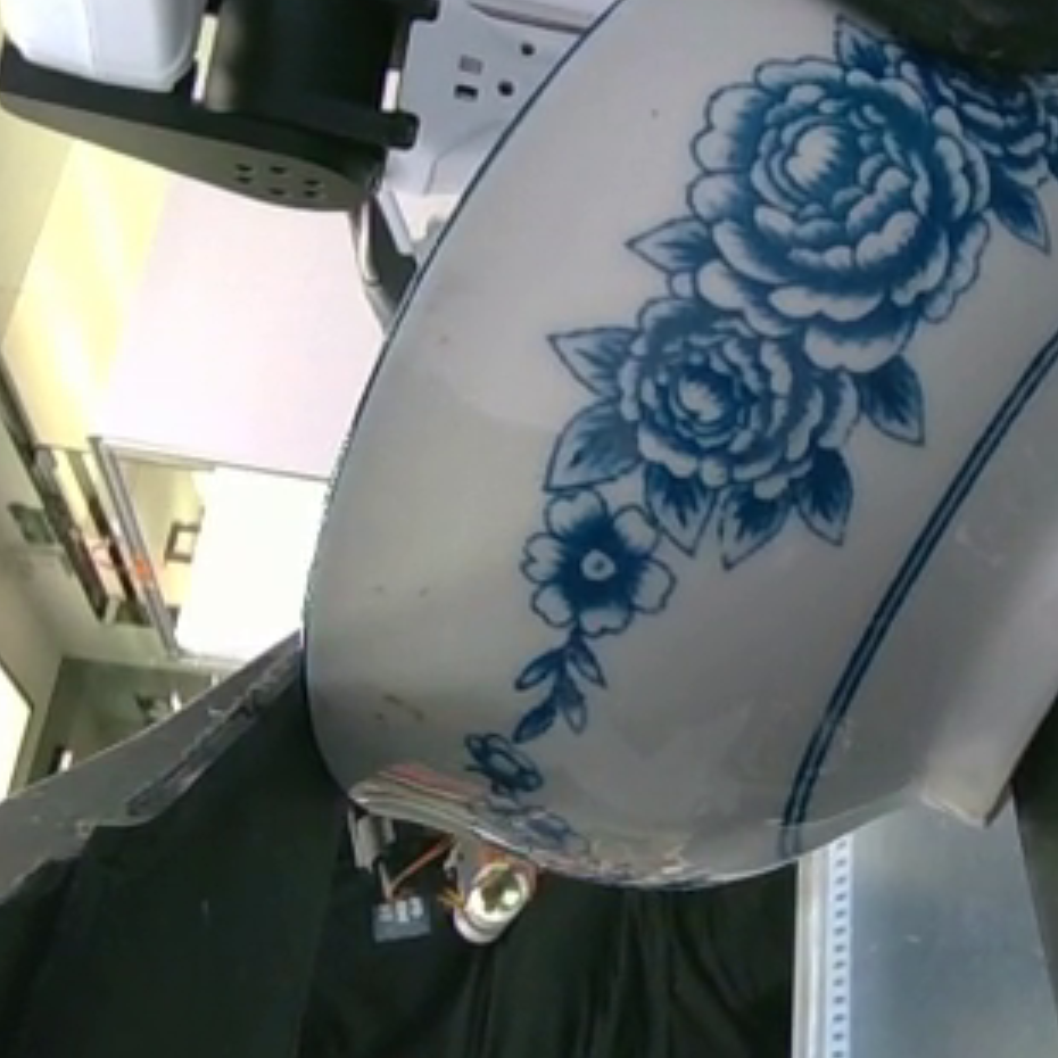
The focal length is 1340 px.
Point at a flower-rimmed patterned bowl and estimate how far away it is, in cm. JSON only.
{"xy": [762, 465], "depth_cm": 10.8}
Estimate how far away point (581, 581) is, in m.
0.110
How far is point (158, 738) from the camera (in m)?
0.108
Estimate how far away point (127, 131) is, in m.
0.441
